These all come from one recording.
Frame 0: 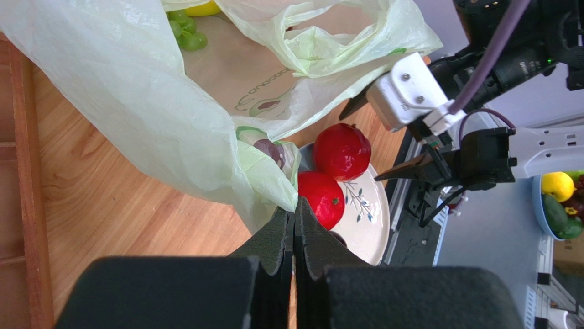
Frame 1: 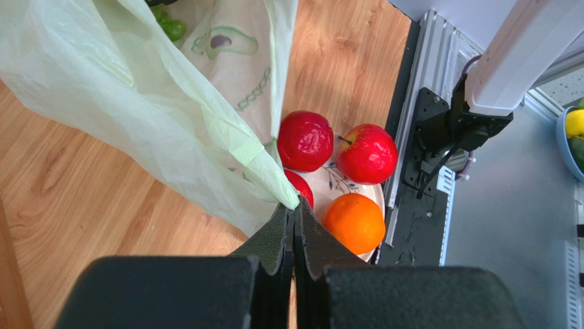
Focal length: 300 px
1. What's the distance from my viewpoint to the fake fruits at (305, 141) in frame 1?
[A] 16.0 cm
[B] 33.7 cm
[B] 33.7 cm
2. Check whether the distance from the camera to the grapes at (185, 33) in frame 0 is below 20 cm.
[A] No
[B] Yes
[A] No
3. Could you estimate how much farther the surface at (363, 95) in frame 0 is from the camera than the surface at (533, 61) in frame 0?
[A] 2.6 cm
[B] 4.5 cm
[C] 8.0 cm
[C] 8.0 cm
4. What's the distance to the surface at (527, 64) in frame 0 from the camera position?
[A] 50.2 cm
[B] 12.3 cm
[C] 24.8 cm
[C] 24.8 cm
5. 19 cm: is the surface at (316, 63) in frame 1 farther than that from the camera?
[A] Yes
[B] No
[A] Yes
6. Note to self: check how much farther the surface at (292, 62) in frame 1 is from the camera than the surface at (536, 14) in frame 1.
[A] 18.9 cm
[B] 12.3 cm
[A] 18.9 cm
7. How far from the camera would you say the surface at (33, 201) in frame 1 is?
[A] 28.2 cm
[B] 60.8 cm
[A] 28.2 cm
